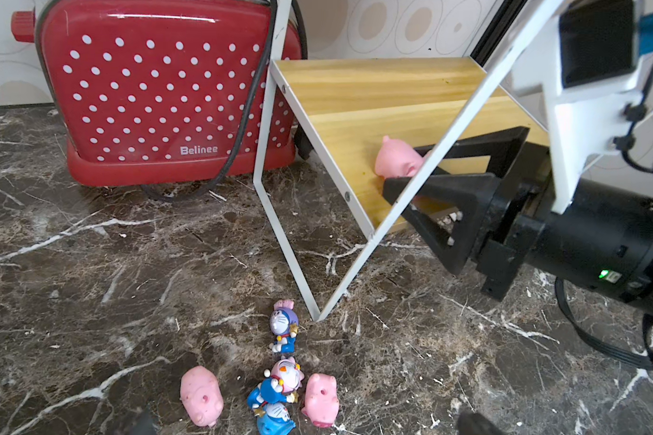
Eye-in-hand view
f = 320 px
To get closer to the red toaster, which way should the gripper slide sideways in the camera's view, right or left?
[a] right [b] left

b

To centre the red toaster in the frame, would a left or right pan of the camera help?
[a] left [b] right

a

